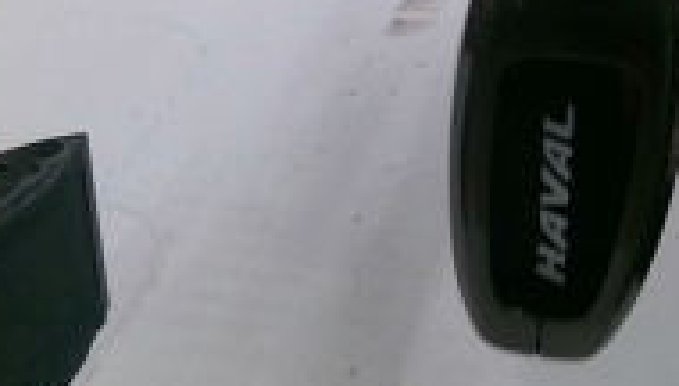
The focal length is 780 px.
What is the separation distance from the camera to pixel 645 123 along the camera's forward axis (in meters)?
0.13

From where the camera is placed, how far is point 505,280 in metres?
0.15

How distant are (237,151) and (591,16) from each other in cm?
22.2

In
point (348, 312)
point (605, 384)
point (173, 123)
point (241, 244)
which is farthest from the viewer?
point (173, 123)

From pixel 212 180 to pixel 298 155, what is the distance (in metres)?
0.04

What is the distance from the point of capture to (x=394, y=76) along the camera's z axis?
1.223 feet

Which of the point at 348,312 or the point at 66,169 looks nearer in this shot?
the point at 66,169

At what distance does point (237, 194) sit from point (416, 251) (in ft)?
0.25

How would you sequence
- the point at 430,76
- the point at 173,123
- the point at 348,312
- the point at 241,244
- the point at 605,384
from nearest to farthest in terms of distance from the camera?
the point at 605,384 → the point at 348,312 → the point at 241,244 → the point at 173,123 → the point at 430,76

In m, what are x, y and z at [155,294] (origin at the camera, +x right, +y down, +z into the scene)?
(-0.063, 0.034, 0.275)

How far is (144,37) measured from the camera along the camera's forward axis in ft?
1.30

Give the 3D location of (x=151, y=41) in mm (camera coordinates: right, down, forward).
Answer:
(-94, -78, 394)

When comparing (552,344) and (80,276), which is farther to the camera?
(552,344)

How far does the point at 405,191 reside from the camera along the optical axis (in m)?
0.31

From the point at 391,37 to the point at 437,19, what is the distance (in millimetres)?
33

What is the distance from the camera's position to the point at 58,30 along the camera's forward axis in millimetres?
400

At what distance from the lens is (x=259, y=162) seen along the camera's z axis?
327 millimetres

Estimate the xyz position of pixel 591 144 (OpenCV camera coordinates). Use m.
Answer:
(0.044, -0.009, 0.133)

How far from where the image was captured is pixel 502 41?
0.13 m

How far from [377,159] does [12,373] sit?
10.23 inches

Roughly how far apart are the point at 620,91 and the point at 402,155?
0.20 meters

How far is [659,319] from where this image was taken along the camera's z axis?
0.27 metres

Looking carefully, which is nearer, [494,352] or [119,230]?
[494,352]
